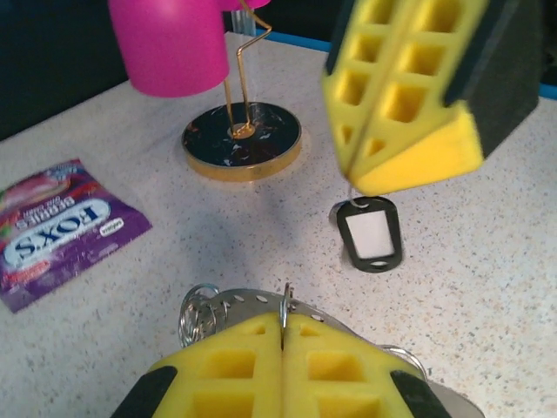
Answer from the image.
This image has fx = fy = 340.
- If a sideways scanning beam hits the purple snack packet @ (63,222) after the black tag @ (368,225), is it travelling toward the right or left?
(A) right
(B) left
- B
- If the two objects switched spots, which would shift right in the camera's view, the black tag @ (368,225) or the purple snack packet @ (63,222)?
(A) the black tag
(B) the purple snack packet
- B
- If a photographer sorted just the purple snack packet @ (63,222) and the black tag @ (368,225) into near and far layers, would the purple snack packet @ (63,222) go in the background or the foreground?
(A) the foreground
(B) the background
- B
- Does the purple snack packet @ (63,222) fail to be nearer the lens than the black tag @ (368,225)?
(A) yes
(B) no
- A
